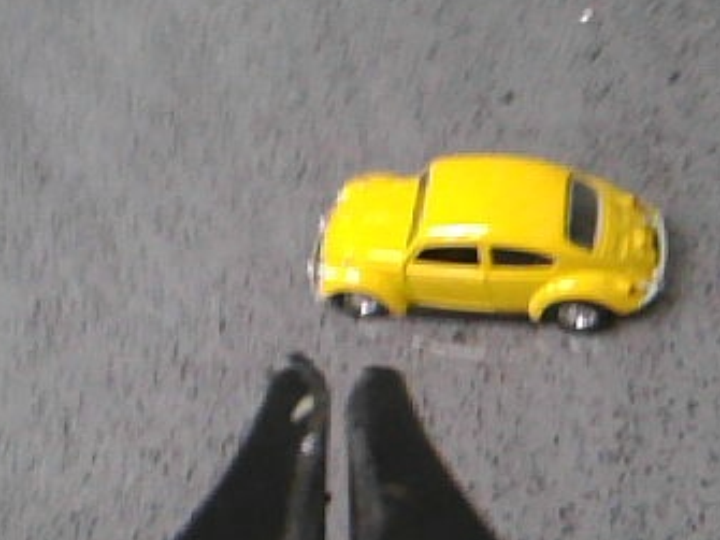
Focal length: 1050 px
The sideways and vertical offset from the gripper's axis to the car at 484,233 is 0.049 m to the right and 0.060 m down.
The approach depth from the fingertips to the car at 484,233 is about 0.187 m.
